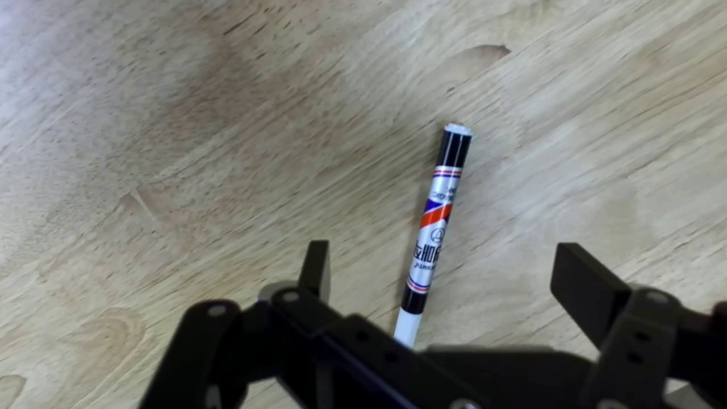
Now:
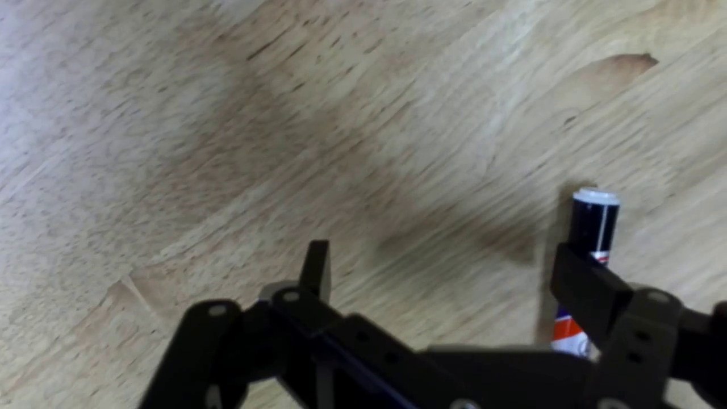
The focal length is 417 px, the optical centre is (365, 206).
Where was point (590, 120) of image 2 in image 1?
[465, 90]
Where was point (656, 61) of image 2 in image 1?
[509, 51]
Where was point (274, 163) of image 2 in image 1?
[243, 111]
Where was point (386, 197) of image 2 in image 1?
[322, 139]
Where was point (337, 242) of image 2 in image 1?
[287, 170]
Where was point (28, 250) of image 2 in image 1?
[61, 167]
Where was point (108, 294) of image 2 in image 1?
[120, 202]
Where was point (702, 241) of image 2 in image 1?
[542, 179]
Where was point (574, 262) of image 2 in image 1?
on the gripper
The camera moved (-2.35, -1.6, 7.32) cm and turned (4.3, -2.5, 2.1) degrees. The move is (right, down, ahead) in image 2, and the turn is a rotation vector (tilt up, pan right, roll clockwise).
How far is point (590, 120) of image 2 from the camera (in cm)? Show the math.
Match in image 1: (465, 90)
Lens distortion: small
With the camera's turn undone = (465, 90) rotated by (-4.3, 2.5, -2.1) degrees = (479, 118)
Shift in x = 479 − 590 = -111 px
Pixels from centre = 479 − 365 = 114 px
Depth = (focal length × move right − pixels from centre × move ahead) / shift = (417 × (-2.35) − 114 × 7.32) / (-111) = (-979.95 − 834.48) / (-111) = -1814.43 / (-111) = 16.3 cm
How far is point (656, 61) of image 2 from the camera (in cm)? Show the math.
Match in image 1: (509, 51)
Lens distortion: small
With the camera's turn undone = (509, 51) rotated by (-4.3, 2.5, -2.1) degrees = (521, 78)
Shift in x = 521 − 656 = -135 px
Pixels from centre = 521 − 365 = 156 px
Depth = (focal length × move right − pixels from centre × move ahead) / shift = (417 × (-2.35) − 156 × 7.32) / (-135) = (-979.95 − 1141.92) / (-135) = -2121.87 / (-135) = 15.7 cm
